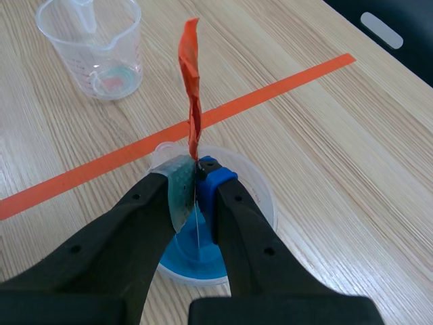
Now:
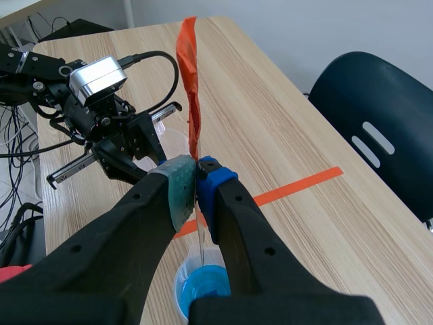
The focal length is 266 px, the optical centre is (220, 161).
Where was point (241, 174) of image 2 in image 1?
[222, 68]
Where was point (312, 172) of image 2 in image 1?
[317, 61]
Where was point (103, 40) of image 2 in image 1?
out of view
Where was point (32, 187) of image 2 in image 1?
out of view
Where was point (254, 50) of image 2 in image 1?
out of view
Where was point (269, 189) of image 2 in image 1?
[264, 85]
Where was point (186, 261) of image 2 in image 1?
hidden
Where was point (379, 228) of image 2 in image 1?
[412, 120]
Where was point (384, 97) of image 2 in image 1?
out of view
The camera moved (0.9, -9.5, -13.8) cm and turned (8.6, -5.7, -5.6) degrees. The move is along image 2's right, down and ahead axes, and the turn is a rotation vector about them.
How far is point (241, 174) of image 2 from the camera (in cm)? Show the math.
Same point in image 1: (222, 68)
Lens distortion: small
Corrected for the turn = (222, 68) rotated by (-8.6, 5.7, 5.6) degrees = (255, 112)
Parallax in y = 112 - 174 = -62 px
Pixels from centre = 112 - 161 = -49 px
Depth = (focal length · move down - pixels from centre · move ahead) / parallax = (266 · (-9.5) - (-49) · (-13.8)) / (-62) = (-2527 - 676.2) / (-62) = -3203.2 / (-62) = 51.7 cm
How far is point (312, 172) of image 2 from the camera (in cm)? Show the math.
Same point in image 1: (317, 61)
Lens distortion: small
Corrected for the turn = (317, 61) rotated by (-8.6, 5.7, 5.6) degrees = (351, 112)
Parallax in y = 112 - 172 = -60 px
Pixels from centre = 112 - 161 = -49 px
Depth = (focal length · move down - pixels from centre · move ahead) / parallax = (266 · (-9.5) - (-49) · (-13.8)) / (-60) = (-2527 - 676.2) / (-60) = -3203.2 / (-60) = 53.4 cm
